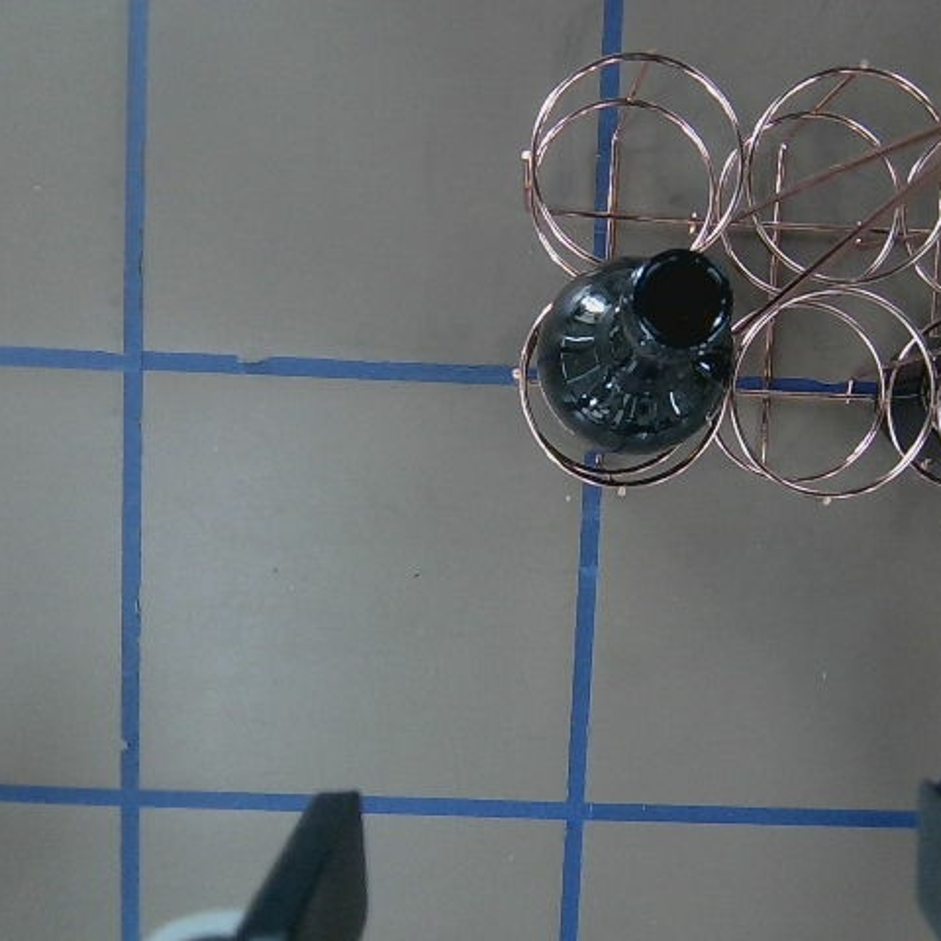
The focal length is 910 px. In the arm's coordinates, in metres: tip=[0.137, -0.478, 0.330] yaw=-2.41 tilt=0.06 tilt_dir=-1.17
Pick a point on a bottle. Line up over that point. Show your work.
Bottle: pixel (634, 344)
Spot straight below the gripper: (579, 556)
Gap right in the picture ≈ 0.009 m
Gap up in the picture ≈ 0.090 m
Picture right, in the arm's axes = (cos(yaw), sin(yaw)) = (cos(-2.41), sin(-2.41)) = (-0.744, -0.668)
Picture up, in the arm's axes = (-sin(yaw), cos(yaw)) = (0.668, -0.744)
Move = gap right * picture right + gap up * picture up = 0.009 * (-0.744, -0.668) + 0.090 * (0.668, -0.744) = (0.053, -0.073) m
Goal = tip + move = (0.137, -0.478) + (0.053, -0.073) = (0.190, -0.551) m
Distance to move = sqrt(0.053^2 + (-0.073)^2) = 0.090 m
Lined up before moving (within 0.02 m)? 0.090 >= 0.02, so no
